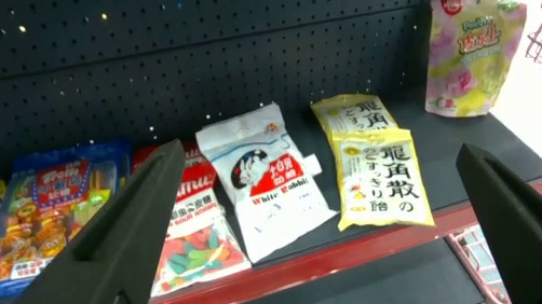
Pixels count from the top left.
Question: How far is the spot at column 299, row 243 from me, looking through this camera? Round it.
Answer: About 0.47 m

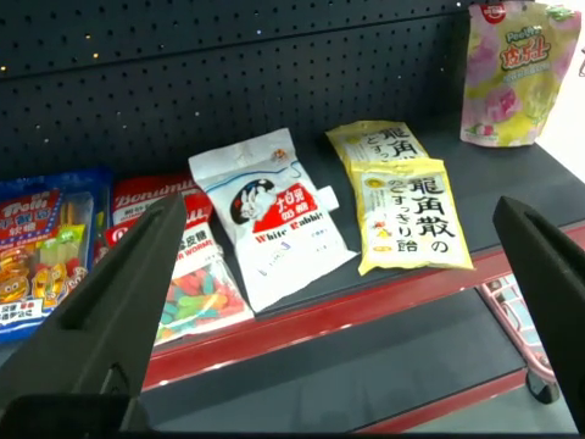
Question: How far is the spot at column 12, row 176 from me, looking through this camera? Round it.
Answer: About 0.55 m

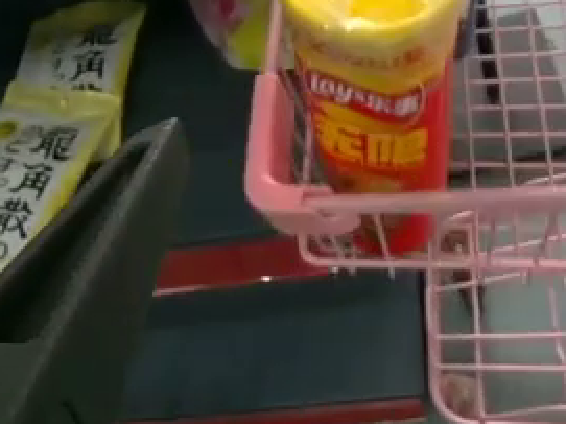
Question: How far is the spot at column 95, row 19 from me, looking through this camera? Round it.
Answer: About 0.72 m

